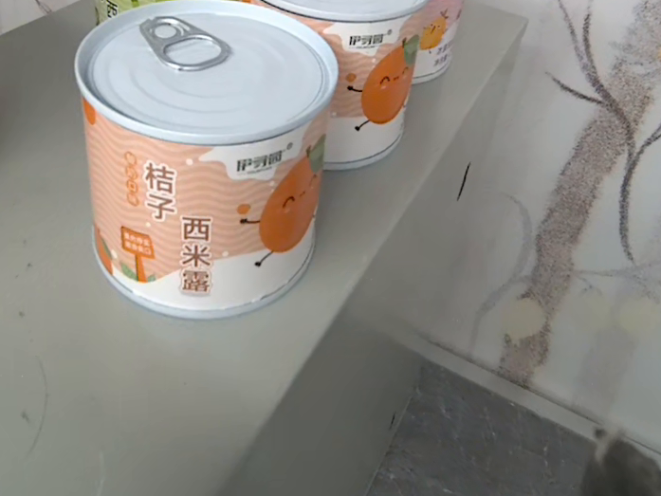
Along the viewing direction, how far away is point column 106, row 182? 170 mm
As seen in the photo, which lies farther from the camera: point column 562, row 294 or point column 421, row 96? point column 562, row 294
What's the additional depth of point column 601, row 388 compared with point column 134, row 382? 473 mm
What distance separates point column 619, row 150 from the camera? 522 mm
